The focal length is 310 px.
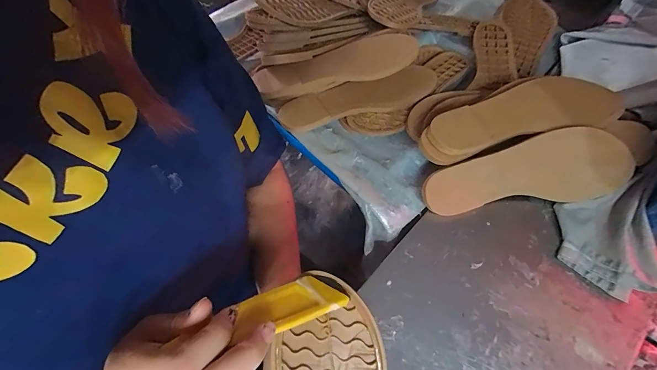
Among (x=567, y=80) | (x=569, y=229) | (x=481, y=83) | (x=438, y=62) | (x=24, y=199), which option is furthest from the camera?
(x=438, y=62)

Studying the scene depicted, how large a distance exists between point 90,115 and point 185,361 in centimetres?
14.9

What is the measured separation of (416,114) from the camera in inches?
17.17

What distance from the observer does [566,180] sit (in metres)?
0.371

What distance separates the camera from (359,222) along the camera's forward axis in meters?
0.682

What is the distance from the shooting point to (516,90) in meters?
0.403

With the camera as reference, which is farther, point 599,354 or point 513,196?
point 513,196

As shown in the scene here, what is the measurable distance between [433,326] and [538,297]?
117 millimetres

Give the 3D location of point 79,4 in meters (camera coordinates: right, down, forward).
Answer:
(-0.143, -0.104, 0.180)

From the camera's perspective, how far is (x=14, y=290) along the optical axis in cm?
17.3

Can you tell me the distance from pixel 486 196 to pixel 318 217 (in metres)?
0.390

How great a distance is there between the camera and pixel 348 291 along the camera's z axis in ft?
0.821

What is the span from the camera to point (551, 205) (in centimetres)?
38.4

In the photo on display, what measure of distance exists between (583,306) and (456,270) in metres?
0.129

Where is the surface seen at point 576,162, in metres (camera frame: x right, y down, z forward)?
(0.293, -0.027, 0.369)

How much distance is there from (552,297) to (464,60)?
0.366 meters

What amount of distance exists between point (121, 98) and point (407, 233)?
309 millimetres

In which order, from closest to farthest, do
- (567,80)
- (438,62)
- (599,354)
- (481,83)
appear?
(599,354) < (567,80) < (481,83) < (438,62)

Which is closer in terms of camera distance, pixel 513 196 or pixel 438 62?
pixel 513 196

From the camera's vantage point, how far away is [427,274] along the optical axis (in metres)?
0.350

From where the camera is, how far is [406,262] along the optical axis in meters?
0.356

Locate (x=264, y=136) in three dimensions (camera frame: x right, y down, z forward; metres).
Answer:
(-0.075, -0.057, 0.363)

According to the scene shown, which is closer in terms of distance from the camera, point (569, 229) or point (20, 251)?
point (20, 251)
